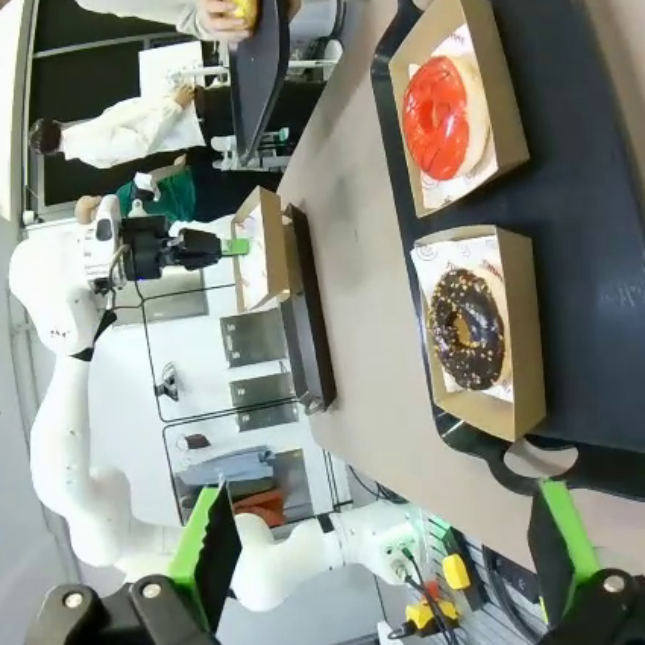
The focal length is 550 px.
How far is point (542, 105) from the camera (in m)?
0.31
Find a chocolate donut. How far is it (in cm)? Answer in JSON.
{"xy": [465, 319], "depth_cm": 39.0}
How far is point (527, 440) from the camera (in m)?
0.40
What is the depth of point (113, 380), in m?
3.96
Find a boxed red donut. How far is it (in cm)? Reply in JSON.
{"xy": [462, 126], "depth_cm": 35.2}
